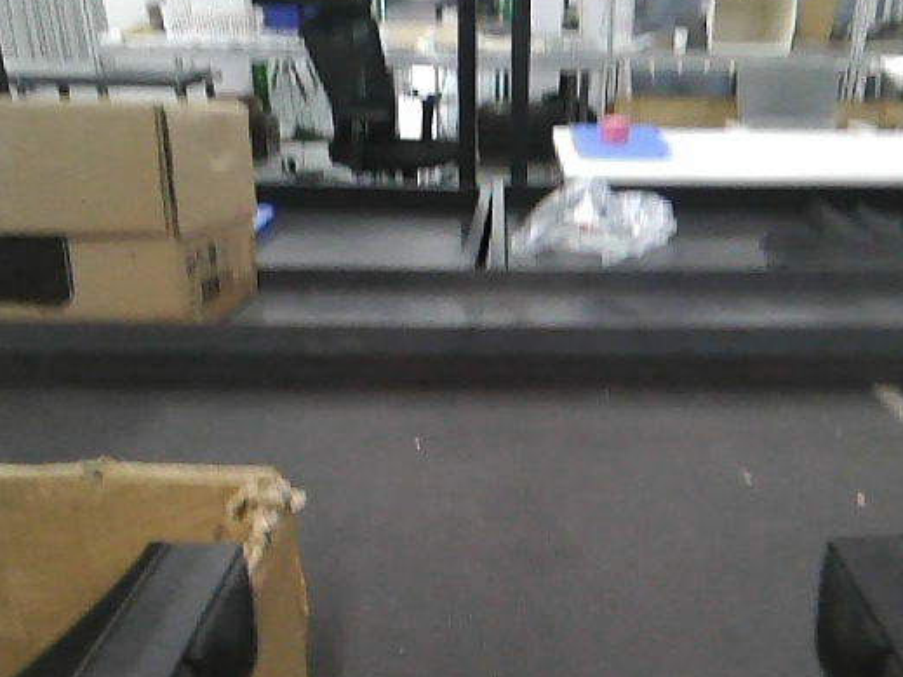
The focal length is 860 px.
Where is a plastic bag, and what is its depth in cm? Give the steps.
Position in the image: (587, 218)
Endpoints: (532, 215), (675, 230)
Apparent size = √((675 − 532)² + (230 − 215)²) = 144 px
Actual size ≈ 27.9 cm
Distance from the camera = focal length × actual size ÷ apparent size = 860 × 27.9 ÷ 144 = 166.6 cm
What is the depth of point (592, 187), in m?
1.722
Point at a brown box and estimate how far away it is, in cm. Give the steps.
Position in the image: (138, 192)
Endpoints: (113, 103), (113, 319)
Apparent size = 319 − 103 = 216 px
Actual size ≈ 22.1 cm
Distance from the camera = focal length × actual size ÷ apparent size = 860 × 22.1 ÷ 216 = 88.0 cm
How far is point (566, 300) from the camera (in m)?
1.151
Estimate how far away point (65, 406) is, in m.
0.891
